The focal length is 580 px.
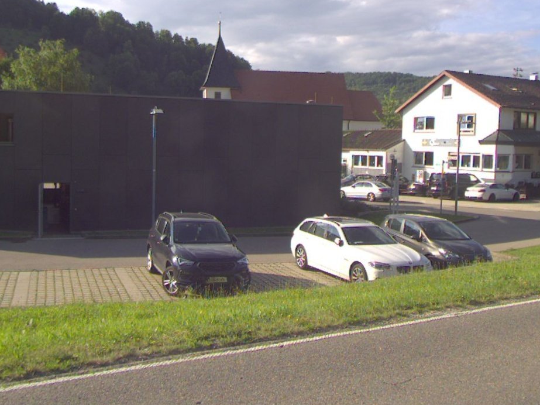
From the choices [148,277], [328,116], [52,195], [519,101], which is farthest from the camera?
[519,101]

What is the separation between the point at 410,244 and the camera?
14959 mm

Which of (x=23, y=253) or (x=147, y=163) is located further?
(x=147, y=163)

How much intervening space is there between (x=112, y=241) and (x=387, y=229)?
9.40 m

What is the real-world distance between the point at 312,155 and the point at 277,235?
6612 millimetres

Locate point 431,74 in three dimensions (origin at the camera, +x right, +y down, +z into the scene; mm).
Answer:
(14031, -10876, 51511)

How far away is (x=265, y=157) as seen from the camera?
88.6 feet

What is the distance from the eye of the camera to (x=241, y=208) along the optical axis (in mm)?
26819

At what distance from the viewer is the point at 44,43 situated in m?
60.6

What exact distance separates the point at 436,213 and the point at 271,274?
16.0 meters

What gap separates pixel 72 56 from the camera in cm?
6127

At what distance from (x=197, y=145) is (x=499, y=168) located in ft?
96.1

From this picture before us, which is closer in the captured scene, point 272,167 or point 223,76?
point 272,167

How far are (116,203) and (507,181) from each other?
33.6 m

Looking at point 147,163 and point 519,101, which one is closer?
point 147,163

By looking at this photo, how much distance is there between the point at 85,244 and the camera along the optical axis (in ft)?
61.4

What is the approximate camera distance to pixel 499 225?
25877 millimetres

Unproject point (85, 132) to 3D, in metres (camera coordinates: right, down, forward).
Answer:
(-7.87, -2.84, 23.79)

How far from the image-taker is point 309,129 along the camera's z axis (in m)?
27.8

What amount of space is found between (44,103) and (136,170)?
4.70 metres

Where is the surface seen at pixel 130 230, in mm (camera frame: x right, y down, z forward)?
(-5420, 1062, 21983)

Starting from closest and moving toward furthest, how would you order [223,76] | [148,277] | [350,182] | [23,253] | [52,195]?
[148,277]
[23,253]
[52,195]
[350,182]
[223,76]

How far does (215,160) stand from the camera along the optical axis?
1028 inches
